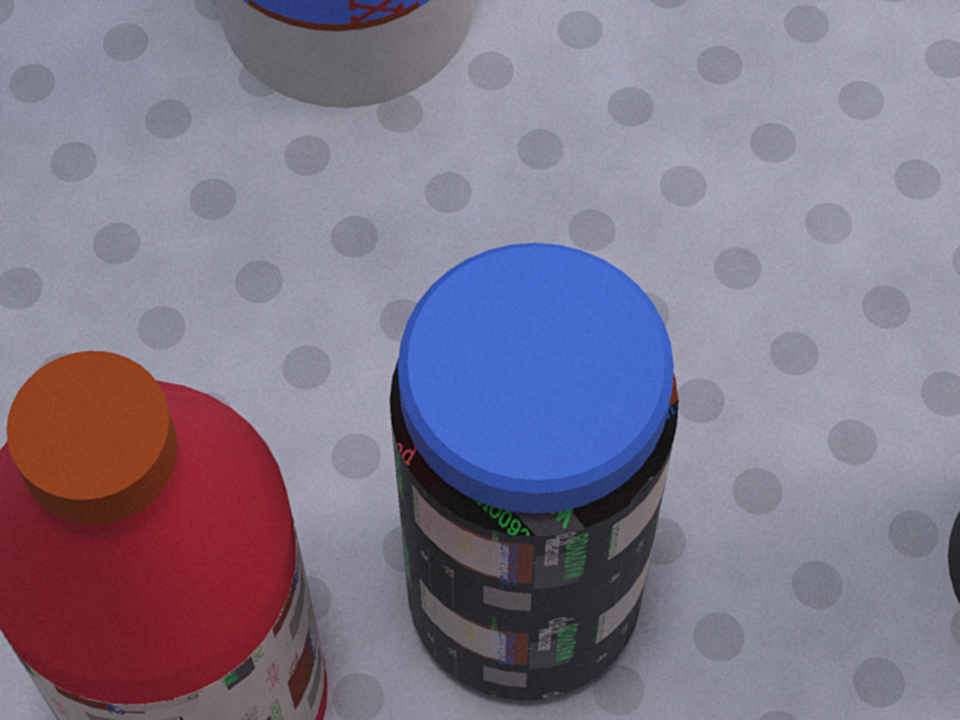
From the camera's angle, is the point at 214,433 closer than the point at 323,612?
Yes

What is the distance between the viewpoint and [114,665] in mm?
440

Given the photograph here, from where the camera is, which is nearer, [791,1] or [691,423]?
[691,423]

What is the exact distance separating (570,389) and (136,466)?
0.298ft

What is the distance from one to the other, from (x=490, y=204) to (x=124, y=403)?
0.766 feet

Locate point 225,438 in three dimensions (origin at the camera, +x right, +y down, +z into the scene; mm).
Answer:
(-52, 16, 449)

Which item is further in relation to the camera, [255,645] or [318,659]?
[318,659]

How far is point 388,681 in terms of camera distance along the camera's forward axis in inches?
22.37

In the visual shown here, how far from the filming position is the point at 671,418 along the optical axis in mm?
461

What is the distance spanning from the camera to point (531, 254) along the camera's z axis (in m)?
0.456

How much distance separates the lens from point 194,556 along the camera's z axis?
43.3 cm

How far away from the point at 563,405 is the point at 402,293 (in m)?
0.179

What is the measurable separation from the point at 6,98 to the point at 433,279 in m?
0.138

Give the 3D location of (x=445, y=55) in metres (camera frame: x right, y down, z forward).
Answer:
(-0.010, -0.088, 0.641)

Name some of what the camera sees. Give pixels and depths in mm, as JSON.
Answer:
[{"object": "jar", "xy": [531, 465], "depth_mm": 437}]

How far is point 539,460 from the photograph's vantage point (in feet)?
1.434

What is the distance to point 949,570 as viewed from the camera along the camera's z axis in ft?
1.902

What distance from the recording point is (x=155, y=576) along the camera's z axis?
43.0 cm
